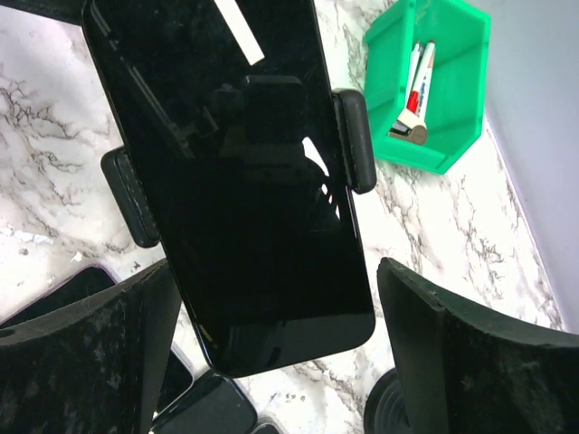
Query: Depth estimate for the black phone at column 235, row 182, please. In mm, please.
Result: 118 mm.
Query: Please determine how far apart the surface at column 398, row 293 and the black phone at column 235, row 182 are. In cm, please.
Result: 6.6 cm.
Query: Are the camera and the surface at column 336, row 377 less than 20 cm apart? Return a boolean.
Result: False
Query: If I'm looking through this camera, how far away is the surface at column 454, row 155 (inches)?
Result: 16.1 in.
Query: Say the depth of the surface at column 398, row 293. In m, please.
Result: 0.119 m.
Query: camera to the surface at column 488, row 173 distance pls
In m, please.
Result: 0.512 m.
